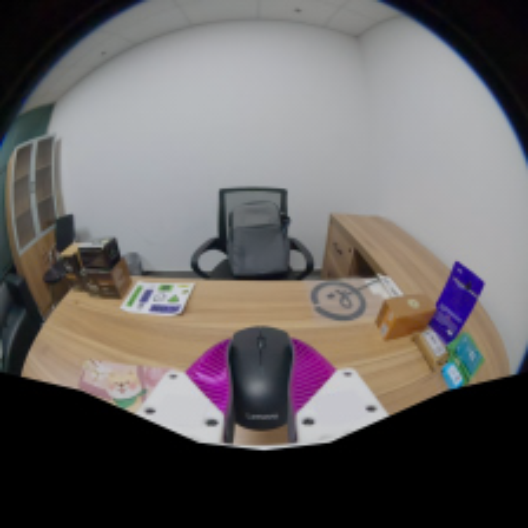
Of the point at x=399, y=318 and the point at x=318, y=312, the point at x=318, y=312 is lower.
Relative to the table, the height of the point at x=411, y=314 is 0.075 metres.
